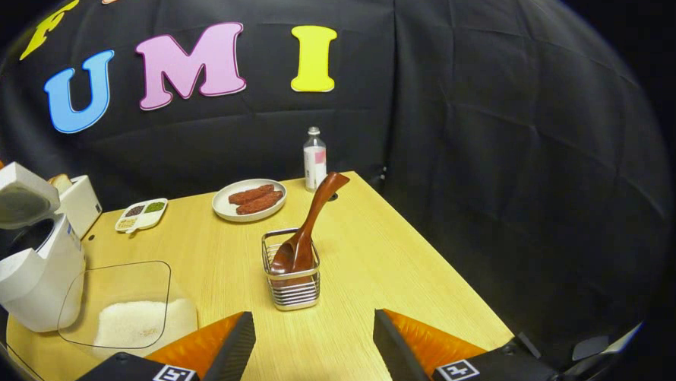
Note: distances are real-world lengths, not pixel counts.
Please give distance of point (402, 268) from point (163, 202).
0.674 metres.

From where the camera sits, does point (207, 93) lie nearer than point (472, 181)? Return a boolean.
True

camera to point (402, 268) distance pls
0.418 metres.

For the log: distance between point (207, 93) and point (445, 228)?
1.001 metres.

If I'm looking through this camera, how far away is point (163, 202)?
0.590 metres.

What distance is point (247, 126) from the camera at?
0.748 metres.

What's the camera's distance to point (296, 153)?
0.874 metres.

